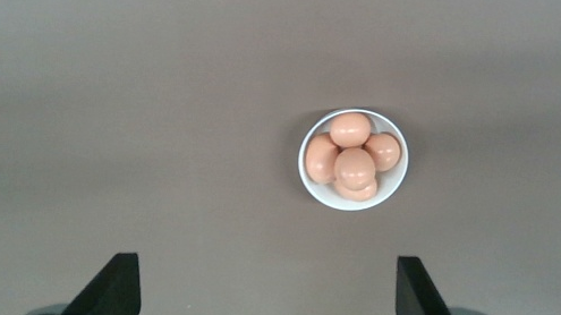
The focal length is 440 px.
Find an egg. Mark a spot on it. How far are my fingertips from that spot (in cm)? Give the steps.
Where the fingertips would meet: pixel (271, 265), depth: about 16.4 cm
Egg: pixel (382, 146), depth: about 47.0 cm
Forward = object depth - fingertip depth = 47.0 - 16.4 = 30.6 cm
Right of the fingertips: about 9.8 cm
Down from the fingertips: about -1.6 cm
Distance = sqrt(forward^2 + right^2 + down^2) = sqrt(30.6^2 + 9.8^2 + (-1.6)^2) = 32.2 cm
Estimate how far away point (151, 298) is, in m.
0.573
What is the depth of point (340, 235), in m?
0.552
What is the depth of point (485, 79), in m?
0.500
